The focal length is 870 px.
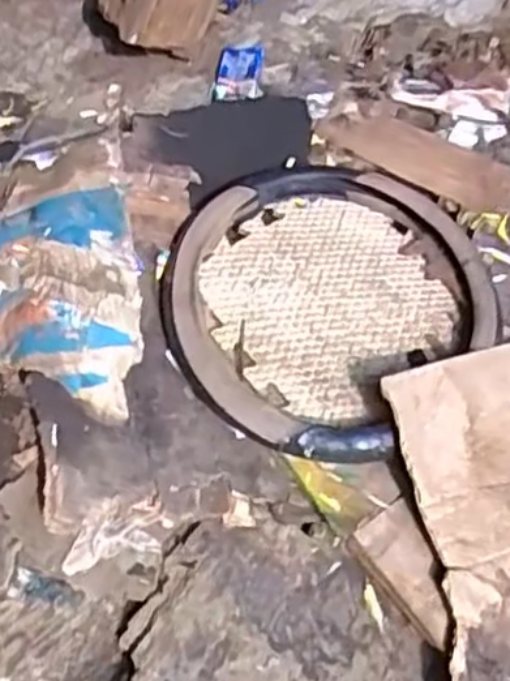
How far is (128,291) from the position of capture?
3.225 ft

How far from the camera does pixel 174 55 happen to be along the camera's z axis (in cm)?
125.1

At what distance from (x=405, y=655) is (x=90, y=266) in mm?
528

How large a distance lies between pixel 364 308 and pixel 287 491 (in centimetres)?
24.6

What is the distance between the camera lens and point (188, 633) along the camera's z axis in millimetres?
877

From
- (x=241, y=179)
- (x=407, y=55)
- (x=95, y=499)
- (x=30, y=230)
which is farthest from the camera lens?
(x=407, y=55)

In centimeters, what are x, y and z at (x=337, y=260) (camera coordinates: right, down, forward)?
(10.1, -10.0, 108.5)

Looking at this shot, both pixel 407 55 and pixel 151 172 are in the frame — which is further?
pixel 407 55

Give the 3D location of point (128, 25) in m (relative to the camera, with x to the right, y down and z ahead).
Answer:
(-0.175, -0.434, 1.173)

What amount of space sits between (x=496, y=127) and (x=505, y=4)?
0.29m

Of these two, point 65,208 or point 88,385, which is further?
point 65,208

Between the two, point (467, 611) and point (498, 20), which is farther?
point (498, 20)

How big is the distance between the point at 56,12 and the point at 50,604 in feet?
2.90

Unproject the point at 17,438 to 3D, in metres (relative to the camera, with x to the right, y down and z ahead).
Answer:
(-0.261, 0.108, 0.937)

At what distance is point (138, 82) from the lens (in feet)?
4.07

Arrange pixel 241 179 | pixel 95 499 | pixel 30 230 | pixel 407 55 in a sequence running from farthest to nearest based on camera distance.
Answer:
pixel 407 55
pixel 241 179
pixel 30 230
pixel 95 499

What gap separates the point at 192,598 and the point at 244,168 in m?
0.55

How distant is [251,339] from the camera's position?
1003 millimetres

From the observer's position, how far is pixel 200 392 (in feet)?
3.16

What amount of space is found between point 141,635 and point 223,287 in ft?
1.30

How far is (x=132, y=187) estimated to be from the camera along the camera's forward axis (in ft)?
3.53

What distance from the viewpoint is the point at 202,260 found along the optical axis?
103.3 centimetres

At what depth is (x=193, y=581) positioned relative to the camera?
898mm
